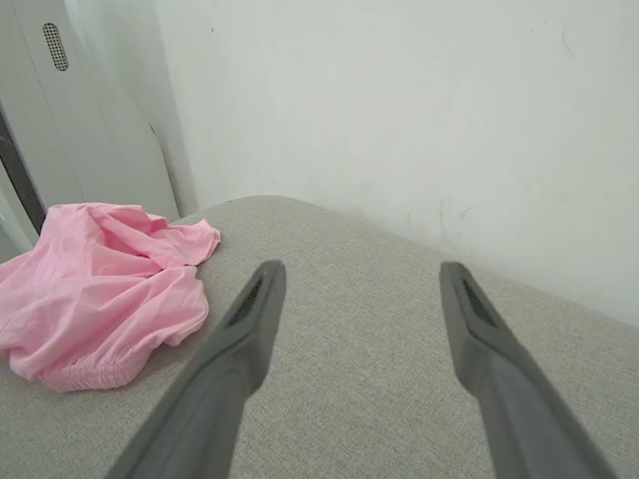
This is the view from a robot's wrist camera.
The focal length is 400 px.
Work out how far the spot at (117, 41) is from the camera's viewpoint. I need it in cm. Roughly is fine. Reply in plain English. The camera is separated from the spot at (117, 41) by 104 cm.
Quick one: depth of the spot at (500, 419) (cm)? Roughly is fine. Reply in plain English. The distance from the camera to the spot at (500, 419) is 7 cm.
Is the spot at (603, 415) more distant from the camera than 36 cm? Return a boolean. false
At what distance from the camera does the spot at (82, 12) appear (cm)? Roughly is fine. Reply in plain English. From the viewpoint of this photo, the spot at (82, 12) is 111 cm away.
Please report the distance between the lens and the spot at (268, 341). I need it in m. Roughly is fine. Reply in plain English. The spot at (268, 341) has a depth from the camera of 0.09 m.
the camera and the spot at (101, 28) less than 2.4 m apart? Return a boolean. true
